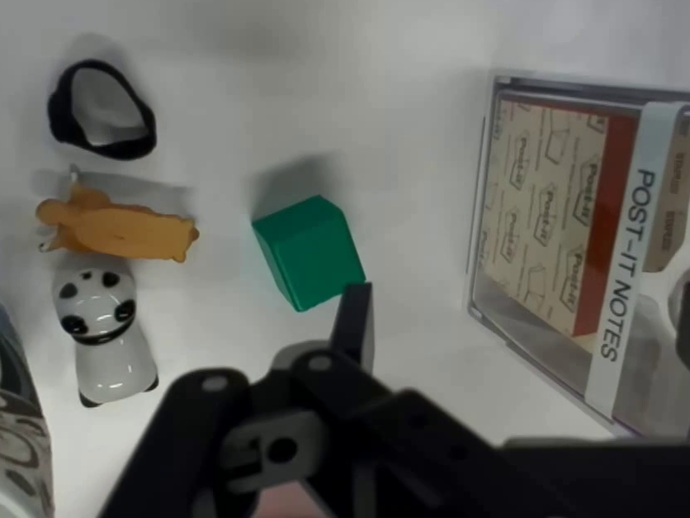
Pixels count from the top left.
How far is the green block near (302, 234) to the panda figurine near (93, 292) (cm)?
They're about 7.0cm apart.
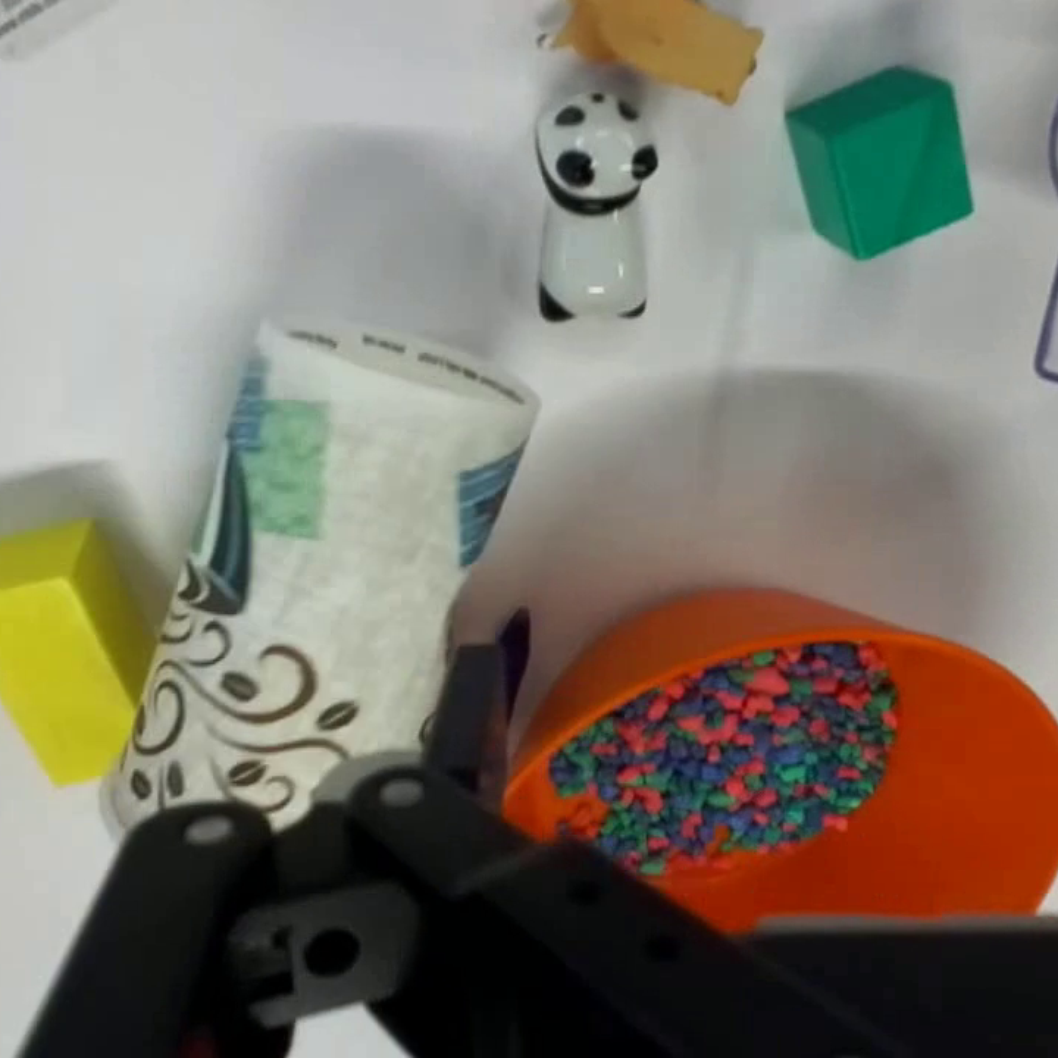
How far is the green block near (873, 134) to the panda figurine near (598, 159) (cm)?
They're about 6.0cm apart.
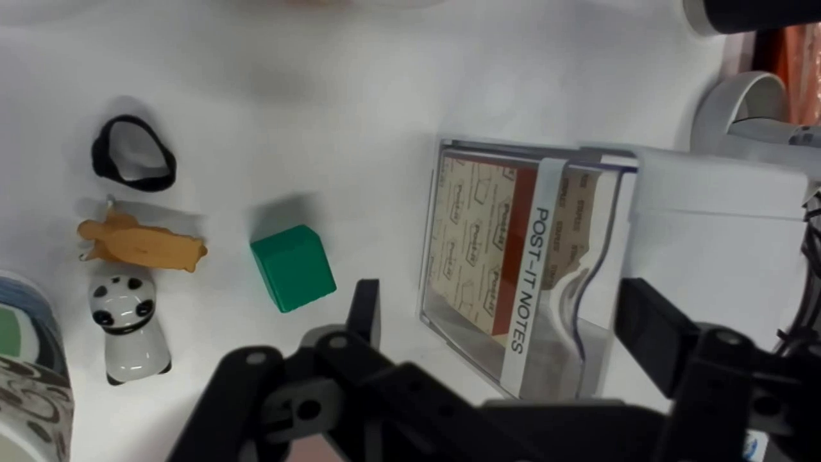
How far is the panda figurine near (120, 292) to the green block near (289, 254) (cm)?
They're about 7.1cm apart.
